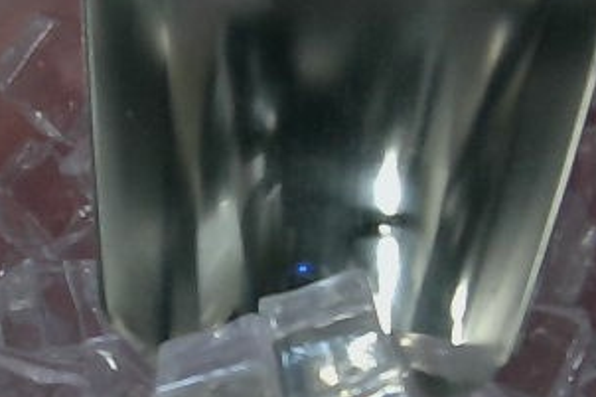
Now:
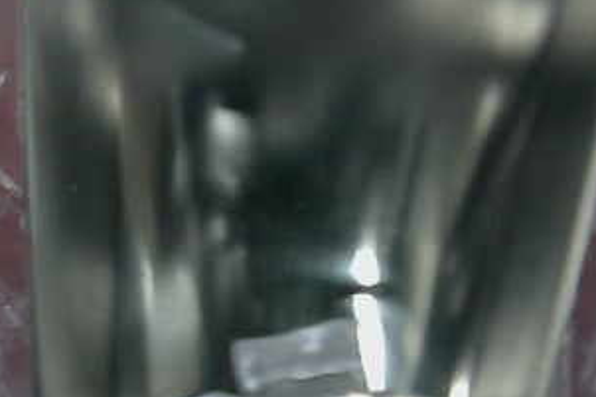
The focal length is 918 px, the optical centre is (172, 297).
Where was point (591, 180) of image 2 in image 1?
moved
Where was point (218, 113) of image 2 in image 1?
moved
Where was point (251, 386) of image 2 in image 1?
moved
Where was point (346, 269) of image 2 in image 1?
moved
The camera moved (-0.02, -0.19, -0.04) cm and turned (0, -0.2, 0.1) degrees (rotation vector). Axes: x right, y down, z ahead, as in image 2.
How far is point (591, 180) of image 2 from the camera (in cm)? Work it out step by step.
Same point in image 1: it moved, so can't triangulate
Depth by eye ~ 14.9 cm
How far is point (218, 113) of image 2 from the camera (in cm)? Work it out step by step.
Same point in image 1: it moved, so can't triangulate
Depth by eye ~ 15.3 cm
